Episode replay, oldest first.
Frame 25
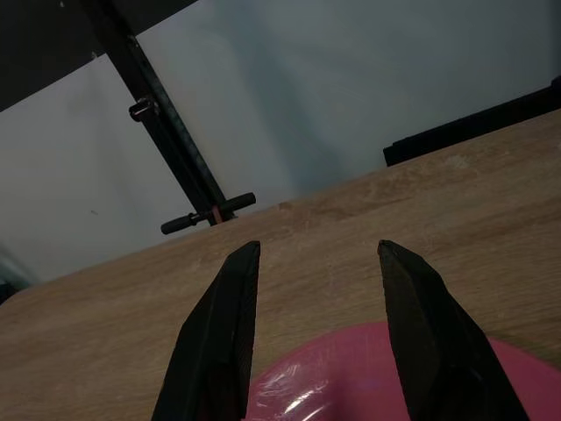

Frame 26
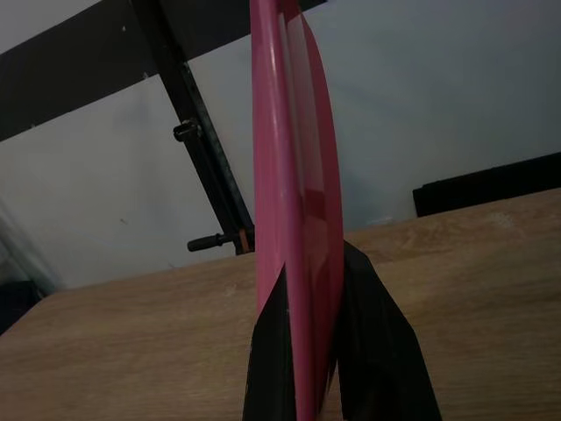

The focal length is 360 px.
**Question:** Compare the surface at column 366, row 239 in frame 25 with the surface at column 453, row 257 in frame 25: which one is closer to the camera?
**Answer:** The surface at column 453, row 257 in frame 25.

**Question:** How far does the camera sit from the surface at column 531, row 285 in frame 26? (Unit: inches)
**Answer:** 10.3 in.

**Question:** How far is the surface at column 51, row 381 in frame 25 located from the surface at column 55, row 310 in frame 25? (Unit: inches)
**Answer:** 6.3 in.

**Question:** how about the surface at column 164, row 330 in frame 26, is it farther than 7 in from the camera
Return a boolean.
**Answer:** True

